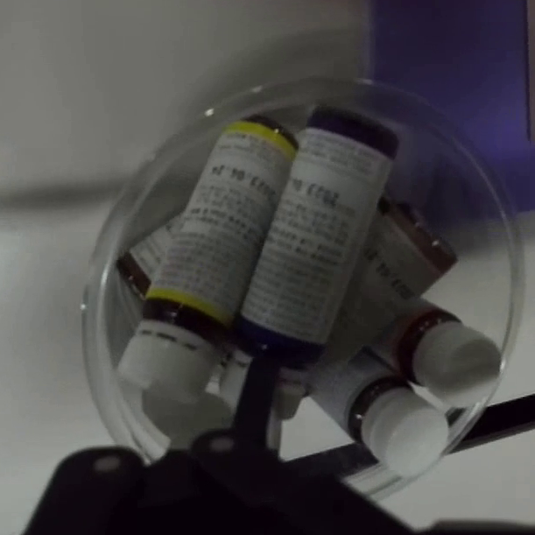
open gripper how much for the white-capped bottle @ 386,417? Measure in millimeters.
21

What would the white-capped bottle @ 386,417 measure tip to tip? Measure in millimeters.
39

